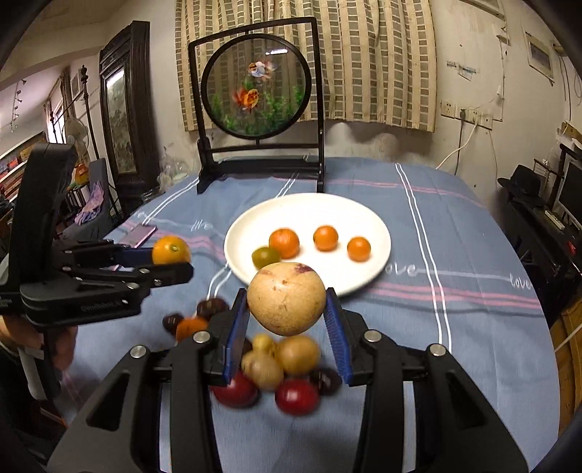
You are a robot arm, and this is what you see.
<question>Quick check: is the tan fruit seen at 286,294 less than 5 cm wide? Yes or no?</question>
<answer>Yes.</answer>
<question>Does the smooth orange fruit seen at 326,237 measure less than 8 cm in width? Yes or no?</question>
<answer>Yes.</answer>
<question>Relative to where the white plate seen at 300,212 is in the frame, is the tan fruit seen at 286,294 up or down?</question>
<answer>down</answer>
<question>is the white plate seen at 300,212 closer to the camera than the green fruit seen at 263,257 or farther? one word please</question>
<answer>farther</answer>
<question>Against the white plate seen at 300,212, is the tan fruit seen at 286,294 farther from or nearer to the camera? Reply farther or closer.</question>
<answer>closer</answer>
<question>Seen from the camera, does the tan fruit seen at 286,294 appear farther or closer than the smooth orange fruit seen at 326,237?</question>
<answer>closer</answer>
